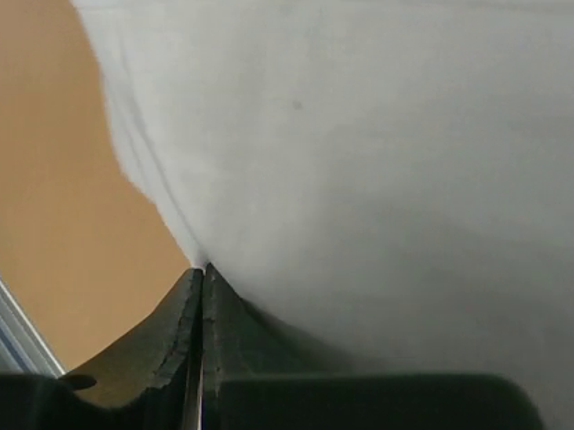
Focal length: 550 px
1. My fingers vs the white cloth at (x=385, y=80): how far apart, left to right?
3 cm to the right.
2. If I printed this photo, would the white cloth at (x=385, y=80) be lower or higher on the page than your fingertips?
Higher.
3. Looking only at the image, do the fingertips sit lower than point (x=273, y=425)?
No.
